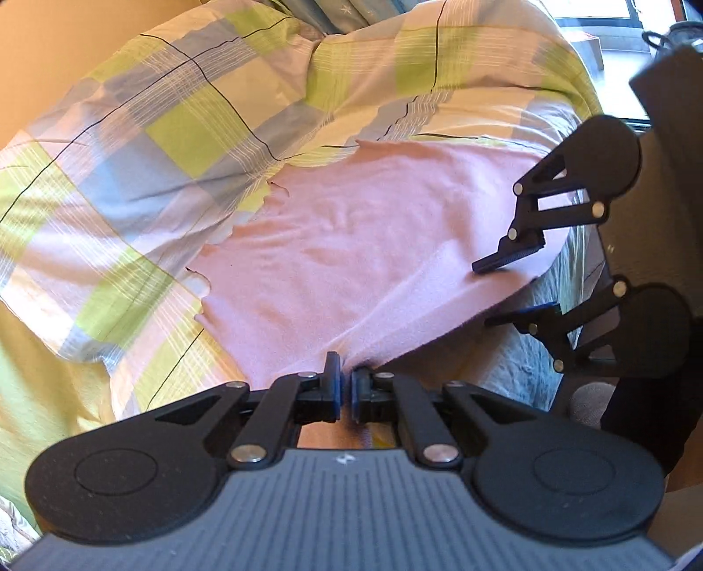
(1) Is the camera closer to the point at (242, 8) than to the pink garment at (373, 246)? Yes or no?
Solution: No
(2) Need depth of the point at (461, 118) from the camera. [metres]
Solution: Approx. 0.400 m
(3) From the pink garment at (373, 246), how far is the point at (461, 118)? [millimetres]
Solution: Approx. 253 mm
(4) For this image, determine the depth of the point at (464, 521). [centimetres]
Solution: Approx. 4.0 cm
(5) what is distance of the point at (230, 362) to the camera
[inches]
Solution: Approx. 12.0 in
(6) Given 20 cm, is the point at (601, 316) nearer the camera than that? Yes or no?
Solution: Yes
